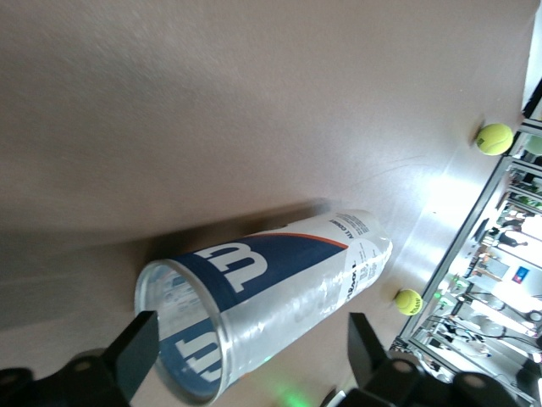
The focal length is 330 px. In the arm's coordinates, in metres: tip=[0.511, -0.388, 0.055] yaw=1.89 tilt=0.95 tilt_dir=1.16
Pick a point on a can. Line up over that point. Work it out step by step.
Can: at (234, 301)
Spot straight below the gripper: (253, 331)
Offset right in the picture ~ -0.003 m
Offset up in the picture ~ 0.020 m
Picture right, in the arm's axes = (cos(yaw), sin(yaw)) = (cos(1.89), sin(1.89)) = (-0.314, 0.949)
Picture up, in the arm's axes = (-sin(yaw), cos(yaw)) = (-0.949, -0.314)
Move = offset right * picture right + offset up * picture up = -0.003 * (-0.314, 0.949) + 0.020 * (-0.949, -0.314) = (-0.018, -0.009) m
New position = tip + move = (0.511, -0.388) + (-0.018, -0.009) = (0.493, -0.397) m
Length of the move = sqrt((-0.018)**2 + (-0.009)**2) = 0.02012 m
Already lined up (within 0.02 m)? 0.02012 >= 0.02, so no
